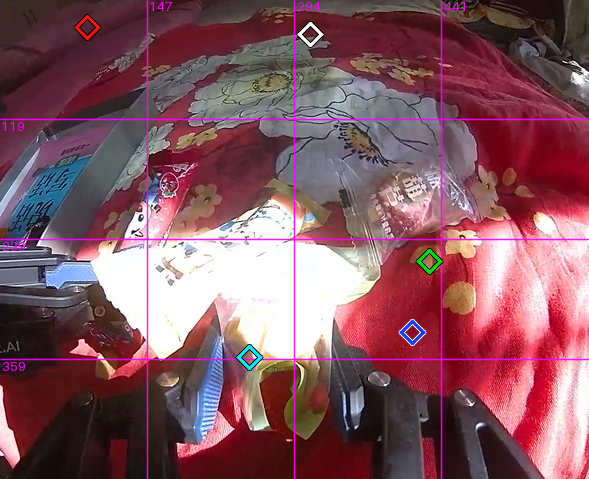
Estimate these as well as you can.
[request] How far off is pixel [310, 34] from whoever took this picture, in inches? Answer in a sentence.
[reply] Pixel [310, 34] appears at a camera distance of 14.8 inches.
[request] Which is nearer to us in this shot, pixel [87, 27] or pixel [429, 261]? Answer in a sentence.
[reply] Of pixel [87, 27] and pixel [429, 261], the lower depth value goes to pixel [429, 261].
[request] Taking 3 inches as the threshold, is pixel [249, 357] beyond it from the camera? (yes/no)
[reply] Yes.
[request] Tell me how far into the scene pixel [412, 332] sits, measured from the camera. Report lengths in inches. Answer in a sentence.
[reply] Looking through the camera, pixel [412, 332] is about 4.5 inches away.
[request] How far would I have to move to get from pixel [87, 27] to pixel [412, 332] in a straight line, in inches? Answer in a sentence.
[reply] The actual distance between pixel [87, 27] and pixel [412, 332] is close to 39.0 inches.
